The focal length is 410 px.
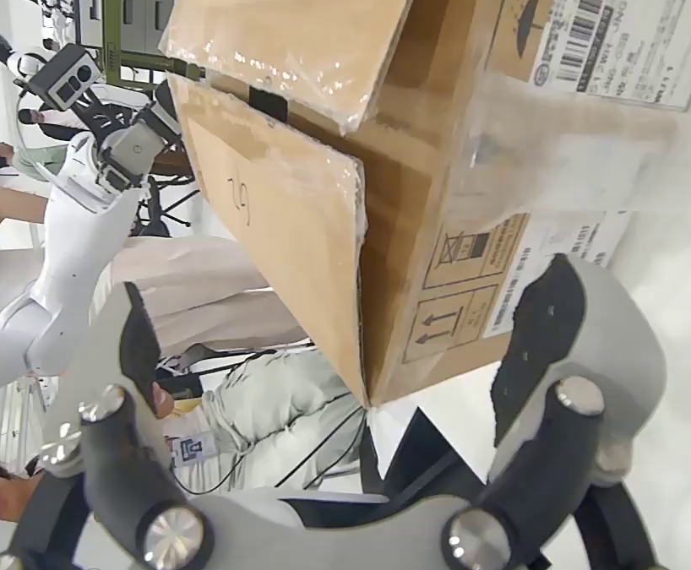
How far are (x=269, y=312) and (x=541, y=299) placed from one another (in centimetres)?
122.9

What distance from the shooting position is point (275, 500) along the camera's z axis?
21.02 inches

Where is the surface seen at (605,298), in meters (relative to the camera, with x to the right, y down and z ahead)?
(0.054, 0.003, 0.084)

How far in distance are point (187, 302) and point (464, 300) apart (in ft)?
3.66

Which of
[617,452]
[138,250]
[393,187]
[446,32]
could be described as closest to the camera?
[617,452]

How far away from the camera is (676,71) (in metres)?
0.16

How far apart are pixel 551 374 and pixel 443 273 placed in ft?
0.27

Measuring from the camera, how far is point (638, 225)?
209 millimetres

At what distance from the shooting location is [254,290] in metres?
1.28

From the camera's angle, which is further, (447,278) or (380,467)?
(380,467)

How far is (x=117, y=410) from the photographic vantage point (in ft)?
0.25

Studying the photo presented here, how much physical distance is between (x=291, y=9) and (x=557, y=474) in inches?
6.36

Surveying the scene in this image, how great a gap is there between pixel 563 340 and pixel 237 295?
1.24 metres

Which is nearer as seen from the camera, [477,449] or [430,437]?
[477,449]

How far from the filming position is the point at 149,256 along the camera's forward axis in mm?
1121

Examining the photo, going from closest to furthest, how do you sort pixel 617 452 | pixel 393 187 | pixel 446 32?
pixel 617 452, pixel 446 32, pixel 393 187

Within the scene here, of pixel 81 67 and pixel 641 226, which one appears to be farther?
pixel 81 67

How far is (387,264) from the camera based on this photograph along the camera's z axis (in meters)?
0.16

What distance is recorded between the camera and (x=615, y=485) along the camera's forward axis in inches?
2.97

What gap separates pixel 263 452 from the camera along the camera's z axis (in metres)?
1.03

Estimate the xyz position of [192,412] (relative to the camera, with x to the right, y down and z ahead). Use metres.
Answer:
(-0.470, 0.386, 1.227)

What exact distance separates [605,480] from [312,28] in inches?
5.82

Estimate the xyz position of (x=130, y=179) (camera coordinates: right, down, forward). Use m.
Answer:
(-0.244, -0.118, 0.442)
